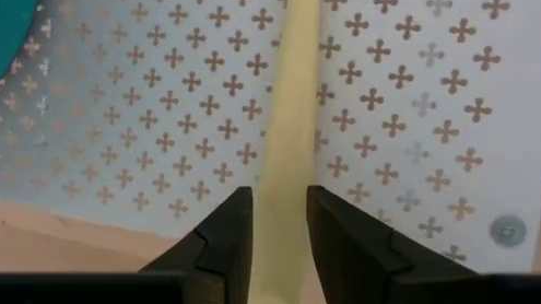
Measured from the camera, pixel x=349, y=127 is 12.3 centimetres away.
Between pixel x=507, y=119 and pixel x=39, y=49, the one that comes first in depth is pixel x=507, y=119.
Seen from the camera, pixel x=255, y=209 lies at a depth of 12.2 centimetres.
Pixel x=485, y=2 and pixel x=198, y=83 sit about 9.7 centimetres from each other.
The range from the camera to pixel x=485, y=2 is 11.3 centimetres.
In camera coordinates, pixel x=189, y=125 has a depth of 13.2 centimetres.
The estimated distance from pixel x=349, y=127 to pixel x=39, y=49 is 12.7 centimetres.
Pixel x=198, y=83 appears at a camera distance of 13.0 centimetres.
